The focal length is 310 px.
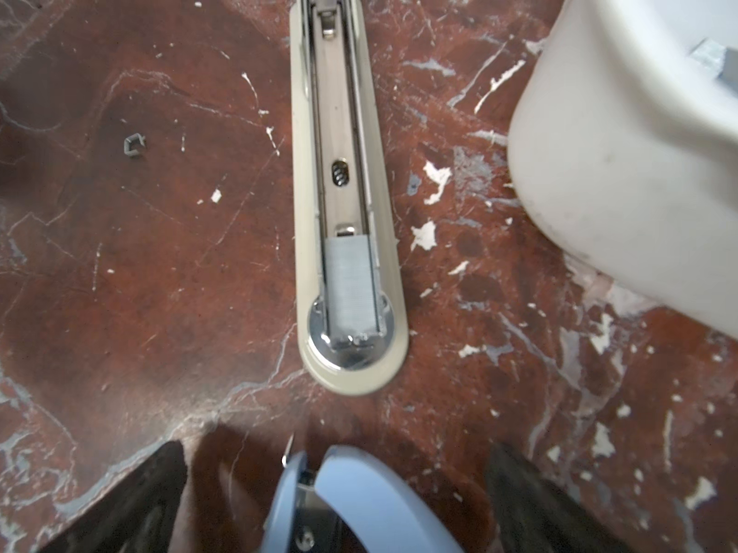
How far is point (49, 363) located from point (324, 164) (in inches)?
4.73

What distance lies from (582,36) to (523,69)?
7.7 cm

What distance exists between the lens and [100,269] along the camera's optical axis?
109 millimetres

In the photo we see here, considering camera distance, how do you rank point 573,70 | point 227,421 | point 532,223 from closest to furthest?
1. point 573,70
2. point 227,421
3. point 532,223

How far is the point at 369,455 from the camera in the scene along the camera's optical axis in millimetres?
97

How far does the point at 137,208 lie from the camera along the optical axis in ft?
0.380

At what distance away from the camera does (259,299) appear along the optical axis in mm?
110

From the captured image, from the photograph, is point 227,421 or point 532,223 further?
point 532,223

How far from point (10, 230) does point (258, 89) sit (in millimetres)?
117

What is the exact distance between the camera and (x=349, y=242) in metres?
0.086

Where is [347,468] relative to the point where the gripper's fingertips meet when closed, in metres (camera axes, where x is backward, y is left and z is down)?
(0.012, -0.007, -0.004)

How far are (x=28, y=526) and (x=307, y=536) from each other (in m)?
0.096

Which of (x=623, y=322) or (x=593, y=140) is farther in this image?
(x=623, y=322)

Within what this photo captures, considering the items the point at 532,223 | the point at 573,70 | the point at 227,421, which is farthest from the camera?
the point at 532,223

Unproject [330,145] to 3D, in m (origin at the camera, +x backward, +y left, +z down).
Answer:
(-0.095, 0.012, -0.037)

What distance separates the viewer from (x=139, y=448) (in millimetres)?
96

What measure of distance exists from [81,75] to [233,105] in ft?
0.250

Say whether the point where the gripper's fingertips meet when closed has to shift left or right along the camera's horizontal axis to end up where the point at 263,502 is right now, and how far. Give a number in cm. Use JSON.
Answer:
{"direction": "left", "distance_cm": 2.1}

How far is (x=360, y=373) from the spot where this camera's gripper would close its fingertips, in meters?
0.025

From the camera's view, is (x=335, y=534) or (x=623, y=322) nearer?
(x=335, y=534)

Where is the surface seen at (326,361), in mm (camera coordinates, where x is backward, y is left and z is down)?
(-99, 14, 26)

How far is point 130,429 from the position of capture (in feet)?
0.318

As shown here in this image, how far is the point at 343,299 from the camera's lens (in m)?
0.080

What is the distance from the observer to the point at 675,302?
104 millimetres

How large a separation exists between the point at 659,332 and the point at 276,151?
0.150 metres

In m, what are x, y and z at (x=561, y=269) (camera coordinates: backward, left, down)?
(-0.119, -0.067, -0.002)

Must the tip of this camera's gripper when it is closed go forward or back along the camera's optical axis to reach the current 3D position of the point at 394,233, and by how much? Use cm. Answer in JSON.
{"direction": "forward", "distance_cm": 2.5}
